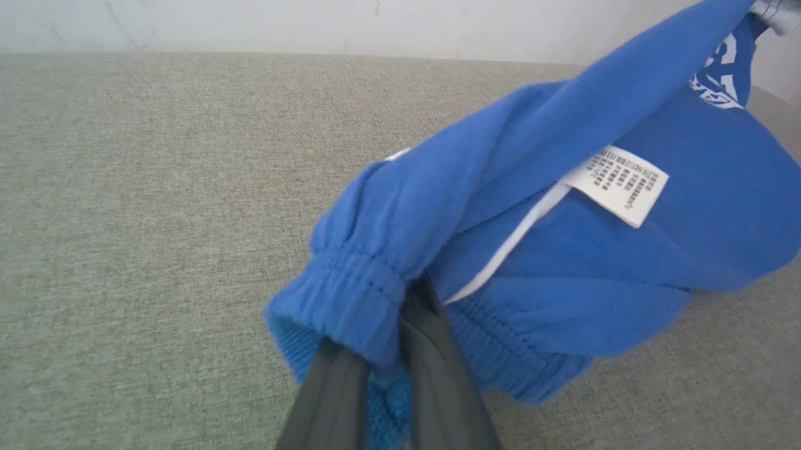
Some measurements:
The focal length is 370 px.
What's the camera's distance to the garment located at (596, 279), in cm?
11.2 cm
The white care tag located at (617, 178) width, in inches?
1.0 in
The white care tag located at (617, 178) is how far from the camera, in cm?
11.9 cm
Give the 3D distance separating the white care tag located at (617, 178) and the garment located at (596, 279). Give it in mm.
34 mm
